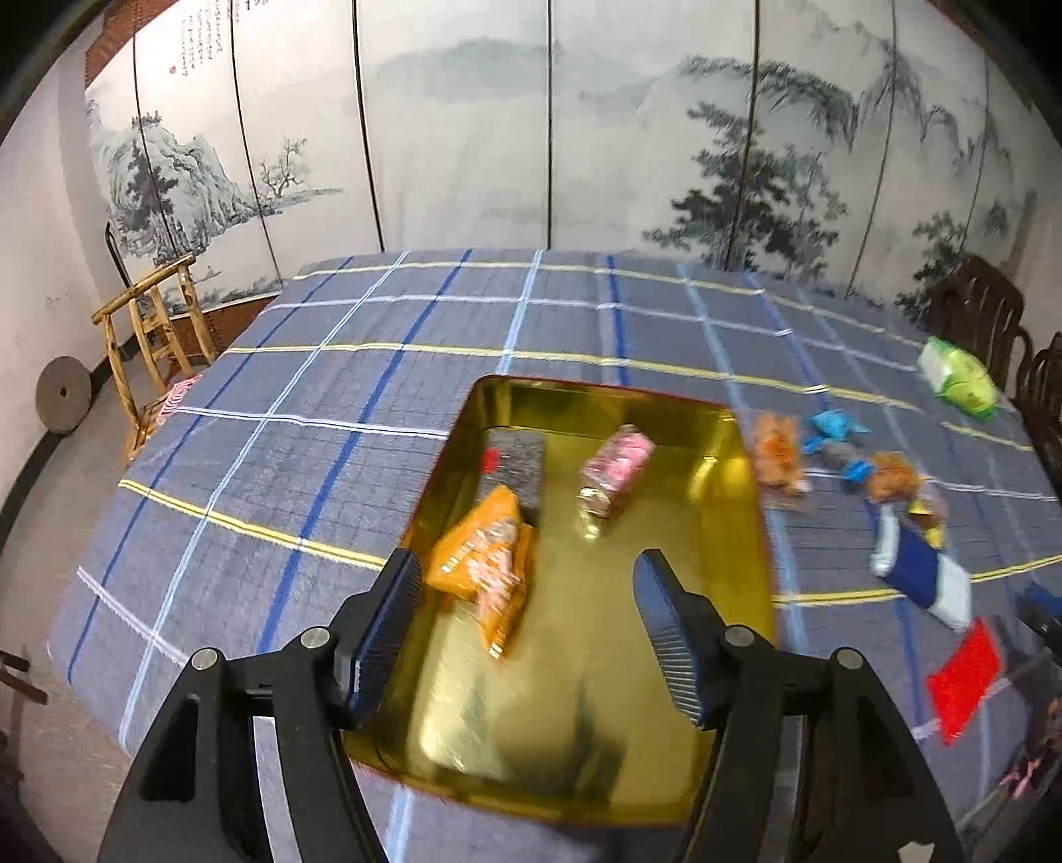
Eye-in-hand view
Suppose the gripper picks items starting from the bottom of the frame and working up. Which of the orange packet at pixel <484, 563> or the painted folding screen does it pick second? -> The painted folding screen
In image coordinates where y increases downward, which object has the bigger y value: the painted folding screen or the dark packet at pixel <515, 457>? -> The dark packet
